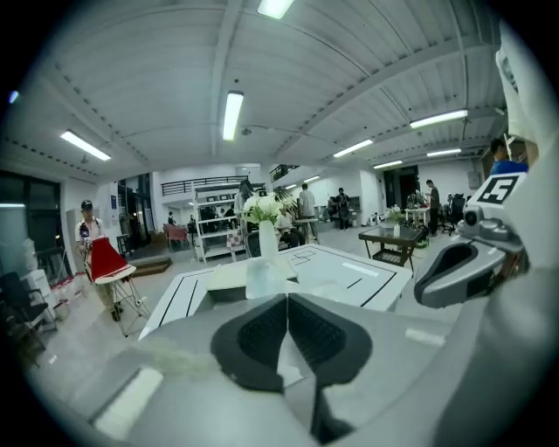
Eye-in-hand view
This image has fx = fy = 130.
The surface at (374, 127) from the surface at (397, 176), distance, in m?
3.229
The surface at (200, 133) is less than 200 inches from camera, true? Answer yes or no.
yes
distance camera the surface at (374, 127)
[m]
2.283
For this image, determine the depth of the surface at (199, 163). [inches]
116.5
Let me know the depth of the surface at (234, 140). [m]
2.652
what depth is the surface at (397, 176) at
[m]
4.204
